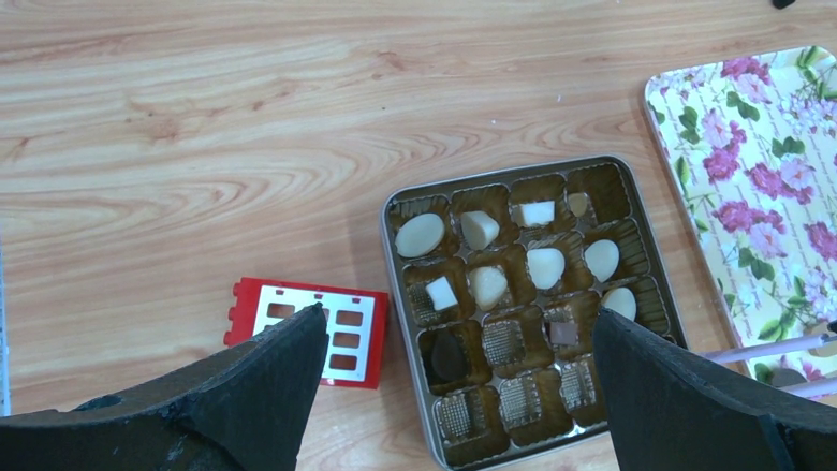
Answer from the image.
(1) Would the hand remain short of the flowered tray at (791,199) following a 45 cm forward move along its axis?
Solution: No.
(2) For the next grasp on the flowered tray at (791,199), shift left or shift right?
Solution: right
